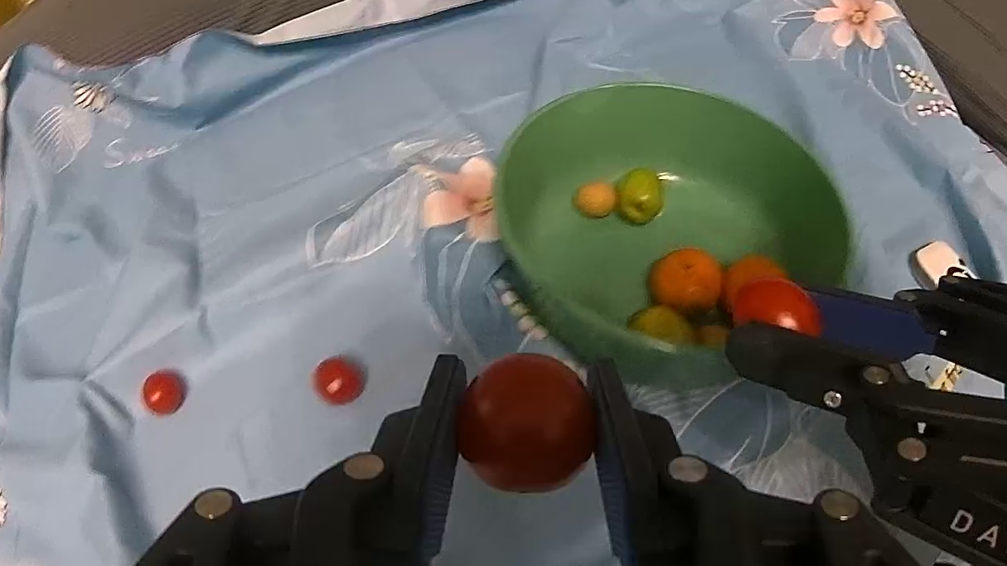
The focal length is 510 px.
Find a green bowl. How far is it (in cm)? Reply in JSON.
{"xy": [744, 191], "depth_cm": 34.0}
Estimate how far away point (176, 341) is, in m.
0.261
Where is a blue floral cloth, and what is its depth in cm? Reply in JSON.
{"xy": [233, 213], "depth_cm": 35.3}
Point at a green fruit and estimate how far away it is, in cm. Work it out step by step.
Position in the image: (638, 191)
Edges: (640, 168), (640, 224)
Apparent size = 224 − 168 = 56 px
Physical size ≈ 3.8 cm
Distance from the camera = focal length × physical size ÷ apparent size = 510 × 3.8 ÷ 56 = 34.6 cm
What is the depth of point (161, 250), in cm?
30.1
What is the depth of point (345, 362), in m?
0.263
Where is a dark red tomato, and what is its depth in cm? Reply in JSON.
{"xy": [528, 414], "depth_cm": 9.8}
